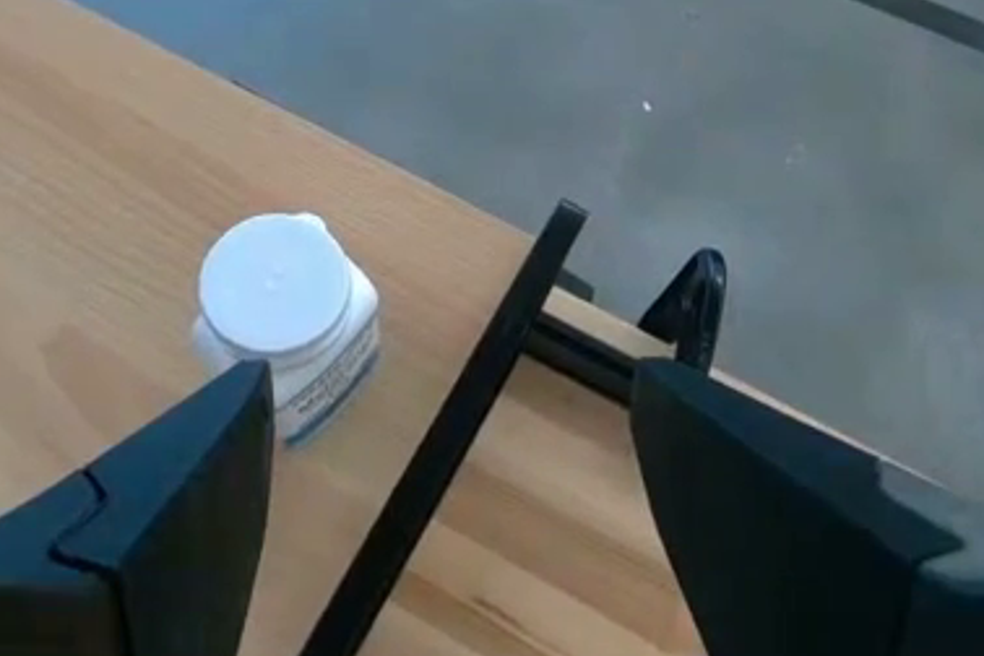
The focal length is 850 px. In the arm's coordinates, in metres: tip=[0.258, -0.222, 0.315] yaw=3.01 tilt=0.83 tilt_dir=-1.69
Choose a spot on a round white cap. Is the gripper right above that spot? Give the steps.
Round white cap: at (274, 287)
Spot straight below the gripper: (422, 606)
Gap right in the image: about -0.041 m
Gap up in the image: about 0.059 m
Image right, in the arm's axes = (cos(yaw), sin(yaw)) = (cos(3.01), sin(3.01)) = (-0.991, 0.131)
Image up, in the arm's axes = (-sin(yaw), cos(yaw)) = (-0.131, -0.991)
Move = gap right * image right + gap up * image up = -0.041 * (-0.991, 0.131) + 0.059 * (-0.131, -0.991) = (0.033, -0.064) m
Target = tip + move = (0.258, -0.222) + (0.033, -0.064) = (0.291, -0.286) m
Length of the move = sqrt(0.033^2 + (-0.064)^2) = 0.072 m
Lined up (within 0.02 m)? 0.072 >= 0.02, so no
